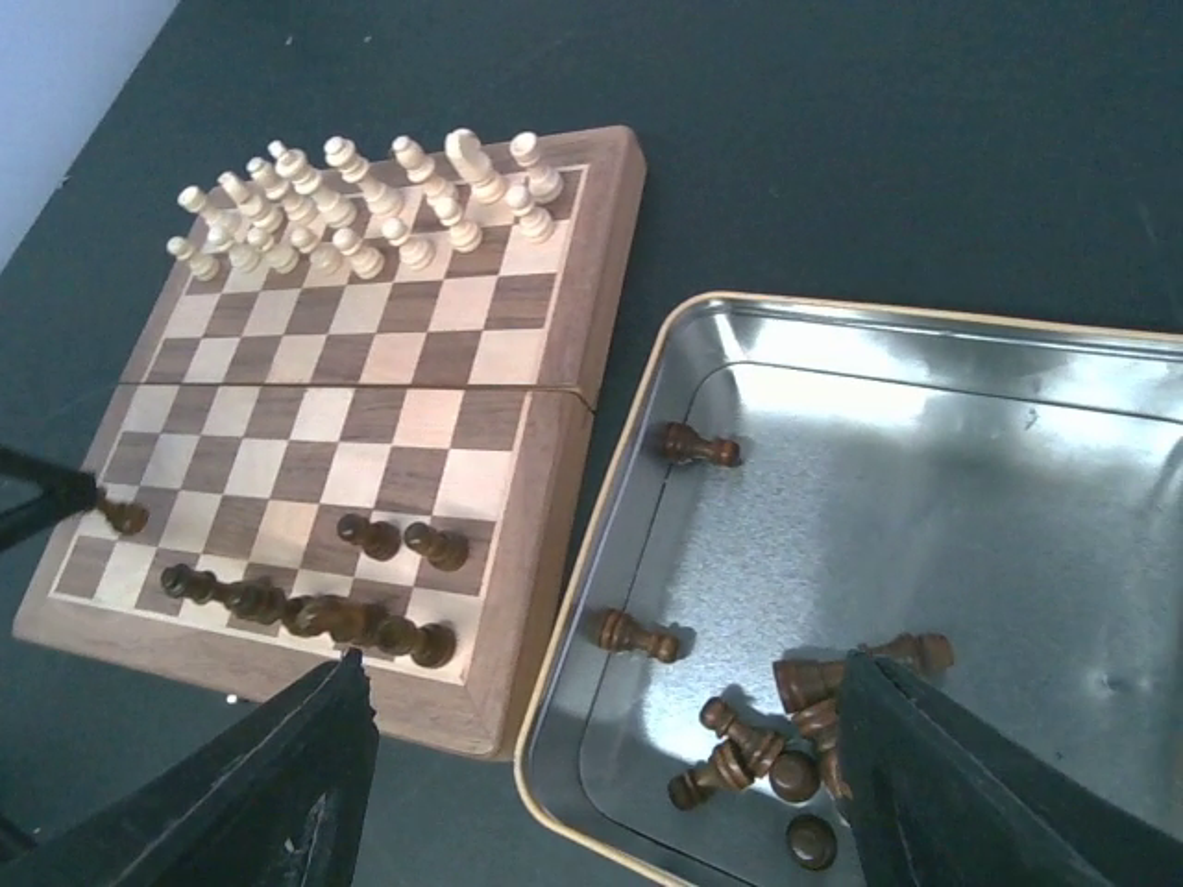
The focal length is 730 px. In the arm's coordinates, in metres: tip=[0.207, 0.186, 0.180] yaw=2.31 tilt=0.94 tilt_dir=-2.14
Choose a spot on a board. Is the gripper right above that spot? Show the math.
Board: at (292, 401)
Going straight down, the gripper lands at: (764, 751)
Error right in the picture ≈ -0.211 m
Error up in the picture ≈ 0.160 m
Picture right, in the arm's axes = (cos(yaw), sin(yaw)) = (cos(2.31), sin(2.31)) = (-0.674, 0.739)
Picture up, in the arm's axes = (-sin(yaw), cos(yaw)) = (-0.739, -0.674)
Move = error right × picture right + error up × picture up = -0.211 × (-0.674, 0.739) + 0.160 × (-0.739, -0.674) = (0.024, -0.264) m
New position = tip + move = (0.207, 0.186) + (0.024, -0.264) = (0.231, -0.078) m
Length of the move = √(0.024² + (-0.264)²) = 0.265 m
Lined up (within 0.02 m)? 0.265 ≥ 0.02, so no
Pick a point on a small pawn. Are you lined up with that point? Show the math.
Small pawn: at (366, 259)
Going straight down, the gripper lands at: (764, 751)
Error right in the picture ≈ -0.171 m
Error up in the picture ≈ 0.229 m
Picture right, in the arm's axes = (cos(yaw), sin(yaw)) = (cos(2.31), sin(2.31)) = (-0.674, 0.739)
Picture up, in the arm's axes = (-sin(yaw), cos(yaw)) = (-0.739, -0.674)
Move = error right × picture right + error up × picture up = -0.171 × (-0.674, 0.739) + 0.229 × (-0.739, -0.674) = (-0.054, -0.281) m
New position = tip + move = (0.207, 0.186) + (-0.054, -0.281) = (0.153, -0.095) m
Length of the move = √((-0.054)² + (-0.281)²) = 0.286 m
Lined up (within 0.02 m)? 0.286 ≥ 0.02, so no
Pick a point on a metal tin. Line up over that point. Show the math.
Metal tin: at (963, 475)
Going straight down, the gripper lands at: (764, 751)
Error right in the picture ≈ 0.076 m
Error up in the picture ≈ 0.089 m
Picture right, in the arm's axes = (cos(yaw), sin(yaw)) = (cos(2.31), sin(2.31)) = (-0.674, 0.739)
Picture up, in the arm's axes = (-sin(yaw), cos(yaw)) = (-0.739, -0.674)
Move = error right × picture right + error up × picture up = 0.076 × (-0.674, 0.739) + 0.089 × (-0.739, -0.674) = (-0.117, -0.004) m
New position = tip + move = (0.207, 0.186) + (-0.117, -0.004) = (0.090, 0.182) m
Length of the move = √((-0.117)² + (-0.004)²) = 0.117 m
Lined up to begin with (within 0.02 m)? 0.117 ≥ 0.02, so no
